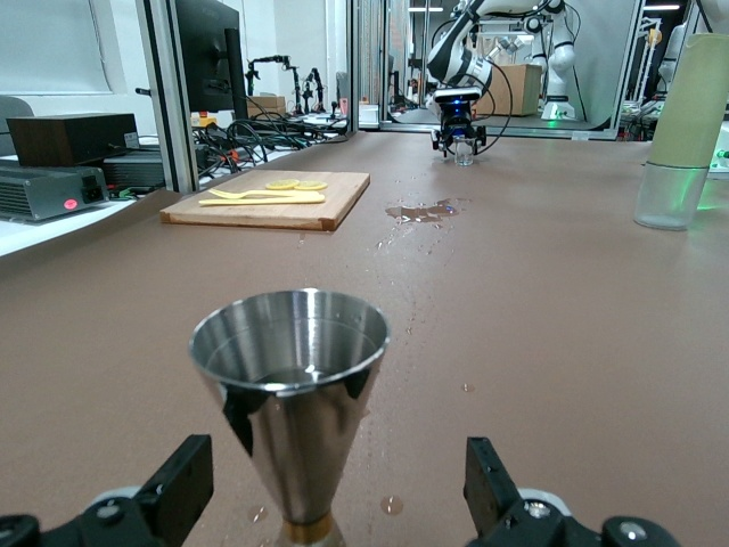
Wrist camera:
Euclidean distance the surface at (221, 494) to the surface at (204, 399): 2.9 inches
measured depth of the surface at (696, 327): 13.6 inches
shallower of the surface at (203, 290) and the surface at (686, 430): the surface at (686, 430)
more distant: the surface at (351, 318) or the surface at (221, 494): the surface at (221, 494)
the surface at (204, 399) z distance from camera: 10.3 inches
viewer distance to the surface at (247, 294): 15.4 inches
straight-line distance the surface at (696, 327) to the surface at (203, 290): 16.3 inches
